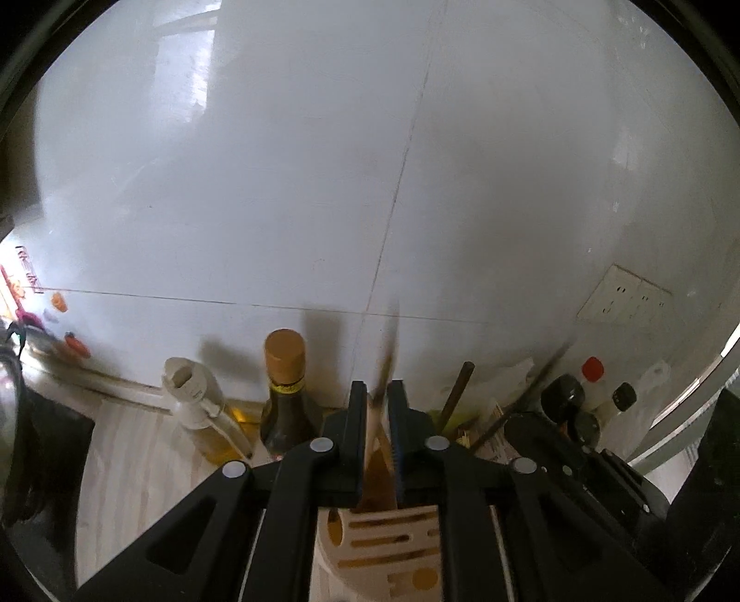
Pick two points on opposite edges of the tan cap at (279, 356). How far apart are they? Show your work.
Physical size ≈ 2.8 cm
Opposite edges: (265, 356), (305, 356)
Size in pixels = 305 - 265 = 40 px
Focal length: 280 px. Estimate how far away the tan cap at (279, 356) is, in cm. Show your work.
Depth = focal length · physical size / size in pixels = 280 · 2.8 / 40 = 19.6 cm
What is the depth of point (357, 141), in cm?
14.6
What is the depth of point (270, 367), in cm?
19.2
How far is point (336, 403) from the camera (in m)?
0.330
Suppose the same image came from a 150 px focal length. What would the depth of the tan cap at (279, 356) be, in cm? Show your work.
Depth = focal length · physical size / size in pixels = 150 · 2.8 / 40 = 10.5 cm
